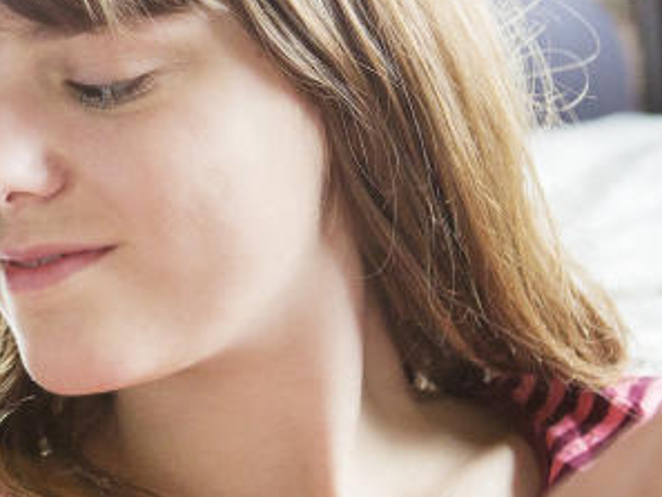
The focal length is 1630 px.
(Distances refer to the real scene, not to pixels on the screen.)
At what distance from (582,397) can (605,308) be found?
0.09m

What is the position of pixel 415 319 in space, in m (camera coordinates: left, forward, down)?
(-0.05, 0.91, 0.04)

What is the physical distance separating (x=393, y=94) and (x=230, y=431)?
0.18 m

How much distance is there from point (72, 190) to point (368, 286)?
26 cm

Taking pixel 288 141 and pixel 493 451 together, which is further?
pixel 493 451

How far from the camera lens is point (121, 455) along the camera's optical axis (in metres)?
0.85

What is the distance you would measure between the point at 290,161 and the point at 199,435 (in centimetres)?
15

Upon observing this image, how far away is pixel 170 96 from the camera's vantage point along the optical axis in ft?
2.32

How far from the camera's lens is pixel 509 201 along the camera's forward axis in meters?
0.87

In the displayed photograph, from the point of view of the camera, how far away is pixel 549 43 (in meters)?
3.55

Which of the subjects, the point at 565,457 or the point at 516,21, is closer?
the point at 565,457

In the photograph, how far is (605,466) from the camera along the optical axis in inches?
16.2

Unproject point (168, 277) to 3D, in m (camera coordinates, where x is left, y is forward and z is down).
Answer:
(0.07, 0.69, 0.01)

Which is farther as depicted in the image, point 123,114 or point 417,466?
point 417,466

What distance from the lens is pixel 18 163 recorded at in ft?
2.19

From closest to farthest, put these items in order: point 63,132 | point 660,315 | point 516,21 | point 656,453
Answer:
point 656,453, point 63,132, point 516,21, point 660,315

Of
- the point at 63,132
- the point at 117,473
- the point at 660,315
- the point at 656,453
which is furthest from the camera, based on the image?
the point at 660,315

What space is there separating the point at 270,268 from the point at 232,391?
0.09 meters

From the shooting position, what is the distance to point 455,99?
2.73ft

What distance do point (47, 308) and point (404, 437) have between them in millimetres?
279

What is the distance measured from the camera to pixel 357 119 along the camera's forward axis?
79 cm

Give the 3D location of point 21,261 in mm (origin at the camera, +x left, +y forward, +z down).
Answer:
(135, 701, 6)

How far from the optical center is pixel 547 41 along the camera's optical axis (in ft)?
11.6
